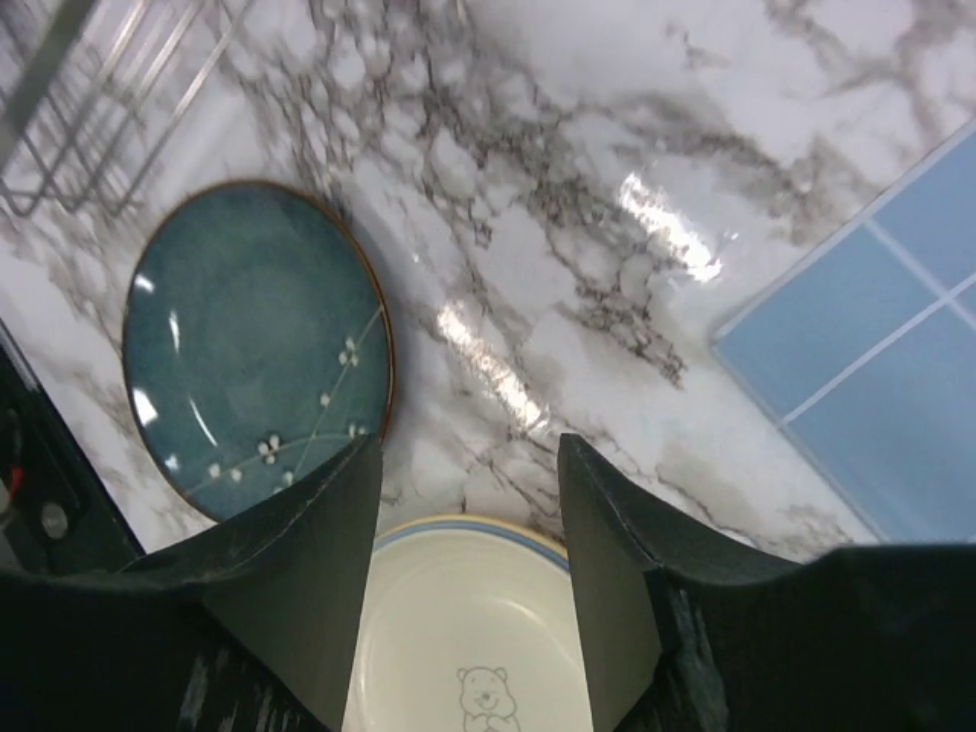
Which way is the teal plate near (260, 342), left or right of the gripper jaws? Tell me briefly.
To line up with the teal plate near (260, 342), the gripper must shift left.
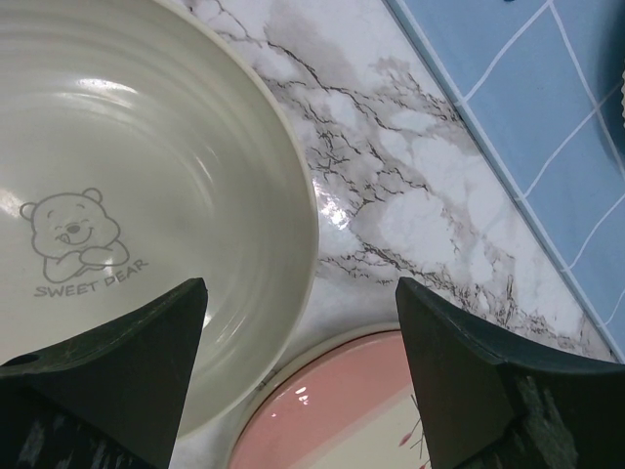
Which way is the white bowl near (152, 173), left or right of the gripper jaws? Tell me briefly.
To line up with the white bowl near (152, 173), the gripper must shift left.
